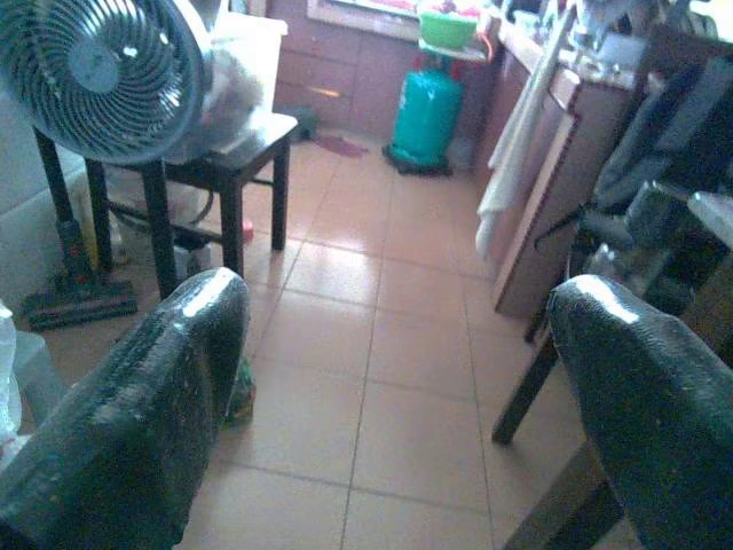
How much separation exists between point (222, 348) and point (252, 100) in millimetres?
1089

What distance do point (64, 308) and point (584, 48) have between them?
4.424 ft

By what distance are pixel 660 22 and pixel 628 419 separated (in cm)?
121.0

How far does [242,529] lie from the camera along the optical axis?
79.1 cm

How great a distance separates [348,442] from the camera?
94.5cm

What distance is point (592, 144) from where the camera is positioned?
1093 mm

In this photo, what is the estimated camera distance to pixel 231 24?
960 mm

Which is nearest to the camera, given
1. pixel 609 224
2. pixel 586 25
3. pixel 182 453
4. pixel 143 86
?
pixel 182 453

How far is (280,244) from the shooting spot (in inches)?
56.14

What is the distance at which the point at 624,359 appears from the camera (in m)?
0.075

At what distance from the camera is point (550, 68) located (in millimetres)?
1194

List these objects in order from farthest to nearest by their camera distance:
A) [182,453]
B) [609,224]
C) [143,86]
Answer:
[609,224] > [143,86] > [182,453]

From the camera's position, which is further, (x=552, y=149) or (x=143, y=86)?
(x=552, y=149)

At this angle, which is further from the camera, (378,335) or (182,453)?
(378,335)

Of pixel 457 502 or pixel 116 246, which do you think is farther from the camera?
pixel 116 246

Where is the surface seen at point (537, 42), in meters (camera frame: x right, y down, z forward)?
(0.522, -0.703, 1.438)

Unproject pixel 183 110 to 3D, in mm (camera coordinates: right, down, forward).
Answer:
(-240, -205, 598)

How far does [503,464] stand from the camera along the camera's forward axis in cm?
95.5

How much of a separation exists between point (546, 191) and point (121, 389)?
123.2cm

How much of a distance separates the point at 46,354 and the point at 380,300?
82.0 centimetres

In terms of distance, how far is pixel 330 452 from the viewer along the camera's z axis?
0.923 meters

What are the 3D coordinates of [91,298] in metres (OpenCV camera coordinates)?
(-0.632, 0.066, 1.047)

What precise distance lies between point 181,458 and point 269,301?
120.3 cm
